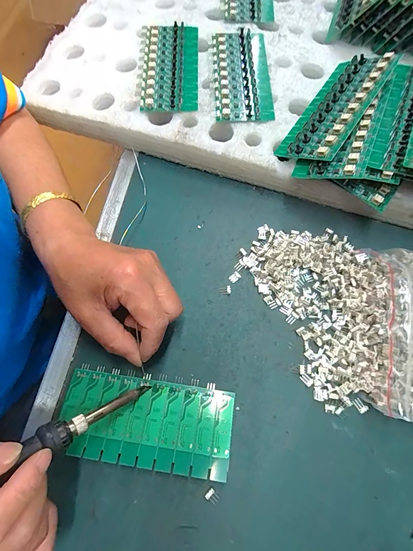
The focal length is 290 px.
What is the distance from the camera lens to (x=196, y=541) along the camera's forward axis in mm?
211

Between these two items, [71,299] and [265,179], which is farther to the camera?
[265,179]

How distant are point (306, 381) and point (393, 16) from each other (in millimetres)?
392

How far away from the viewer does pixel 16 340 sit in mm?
293

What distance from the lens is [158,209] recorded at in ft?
1.037

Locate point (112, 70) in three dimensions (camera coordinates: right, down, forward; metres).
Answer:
(-0.112, -0.243, 0.345)

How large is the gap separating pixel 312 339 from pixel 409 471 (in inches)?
4.75

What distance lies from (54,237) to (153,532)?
238 millimetres

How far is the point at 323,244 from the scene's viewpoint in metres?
0.286

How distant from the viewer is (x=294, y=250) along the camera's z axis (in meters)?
0.278

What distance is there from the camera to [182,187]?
32.3 centimetres

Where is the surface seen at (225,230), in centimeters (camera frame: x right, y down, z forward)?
(2.0, -4.7, 30.2)

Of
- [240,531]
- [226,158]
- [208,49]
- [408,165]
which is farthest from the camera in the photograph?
[208,49]

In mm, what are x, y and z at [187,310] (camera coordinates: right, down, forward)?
(-18, 33, 273)

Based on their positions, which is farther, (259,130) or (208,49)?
(208,49)

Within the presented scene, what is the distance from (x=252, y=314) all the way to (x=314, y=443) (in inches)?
4.55

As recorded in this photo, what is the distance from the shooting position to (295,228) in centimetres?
30.1

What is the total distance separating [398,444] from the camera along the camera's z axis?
23.1 cm

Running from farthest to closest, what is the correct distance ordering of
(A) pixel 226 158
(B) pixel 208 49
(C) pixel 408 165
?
(B) pixel 208 49 → (A) pixel 226 158 → (C) pixel 408 165

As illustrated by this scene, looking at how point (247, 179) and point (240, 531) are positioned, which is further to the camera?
point (247, 179)

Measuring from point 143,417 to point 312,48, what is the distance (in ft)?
1.460

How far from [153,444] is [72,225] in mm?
192

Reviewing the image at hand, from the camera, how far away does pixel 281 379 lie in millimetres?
250
